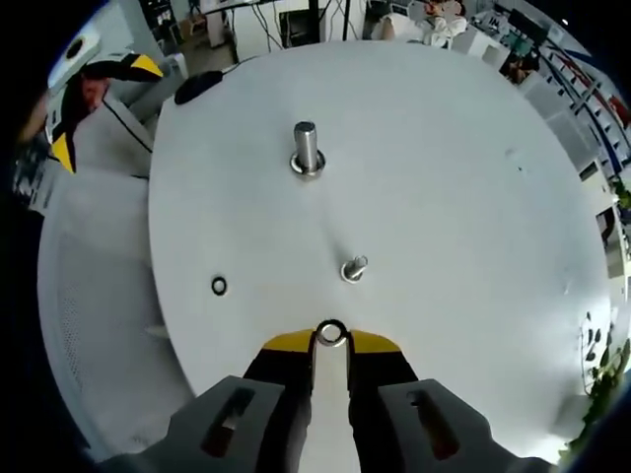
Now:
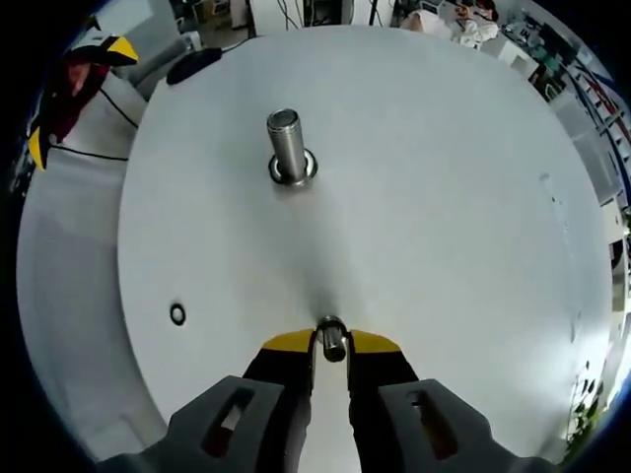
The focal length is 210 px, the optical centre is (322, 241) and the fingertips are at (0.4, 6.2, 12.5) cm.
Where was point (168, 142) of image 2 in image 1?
[190, 151]
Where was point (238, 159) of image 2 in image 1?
[259, 159]
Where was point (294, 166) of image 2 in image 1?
[309, 159]
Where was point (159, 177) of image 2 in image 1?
[187, 179]
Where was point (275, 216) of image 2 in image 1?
[295, 202]
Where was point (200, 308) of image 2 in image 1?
[241, 281]
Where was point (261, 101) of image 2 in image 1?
[269, 112]
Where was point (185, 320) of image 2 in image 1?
[227, 291]
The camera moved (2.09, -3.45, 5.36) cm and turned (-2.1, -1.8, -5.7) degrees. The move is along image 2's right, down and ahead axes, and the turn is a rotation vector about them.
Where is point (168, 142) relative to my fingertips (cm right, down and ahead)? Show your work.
In image 1: (190, 151)
Lens distortion: too large to triangulate
Depth by eye ≈ 18.0 cm
Right of the camera ≈ -18.6 cm
Down from the camera ≈ -11.9 cm
Offset = (right, down, depth) − fingertips = (-18.6, -11.9, 18.0) − (0.4, 6.2, 12.5) = (-19.0, -18.1, 5.5) cm
Between the fingers? no
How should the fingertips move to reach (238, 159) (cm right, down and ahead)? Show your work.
In image 1: (259, 159)
Lens distortion: too large to triangulate
Depth by eye ≈ 16.9 cm
Right of the camera ≈ -7.7 cm
Down from the camera ≈ -7.5 cm
Offset = (right, down, depth) − fingertips = (-7.7, -7.5, 16.9) − (0.4, 6.2, 12.5) = (-8.1, -13.7, 4.4) cm
Between the fingers? no
